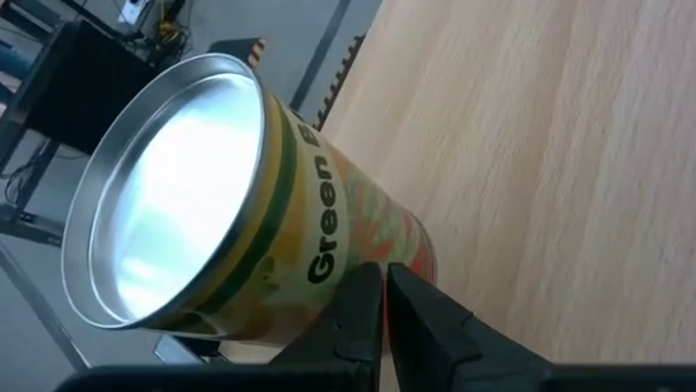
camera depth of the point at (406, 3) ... 8.4in
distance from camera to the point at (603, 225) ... 5.1in
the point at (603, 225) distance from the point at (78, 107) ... 93.5in
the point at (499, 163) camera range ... 6.1in
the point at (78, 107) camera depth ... 78.4in
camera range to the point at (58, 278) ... 90.2in
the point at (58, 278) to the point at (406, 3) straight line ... 107.8in
